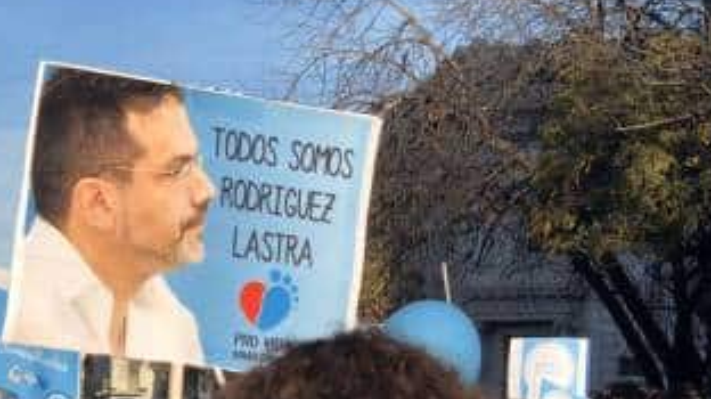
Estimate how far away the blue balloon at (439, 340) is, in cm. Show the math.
Edge pixels: (385, 319), (480, 377)
Actual size ≈ 34.5 cm
Size in the image = sqrt((480 - 385)^2 + (377 - 319)^2) = 111 px
Focal length ≈ 1940 px
Depth = focal length * actual size / size in the image = 1940 * 34.5 / 111 = 603.0 cm
